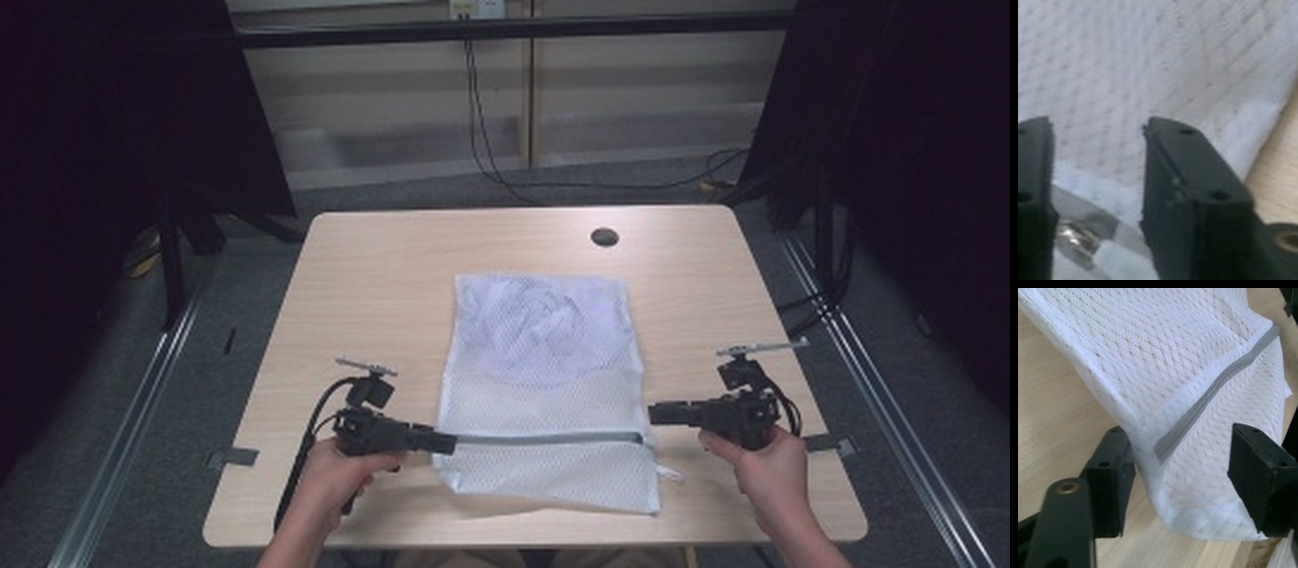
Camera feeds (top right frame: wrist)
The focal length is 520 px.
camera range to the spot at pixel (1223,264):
75 mm
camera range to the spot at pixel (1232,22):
164 mm
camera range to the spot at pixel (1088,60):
193 mm
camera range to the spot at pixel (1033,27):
212 mm
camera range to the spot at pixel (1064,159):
182 mm
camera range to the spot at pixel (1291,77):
159 mm
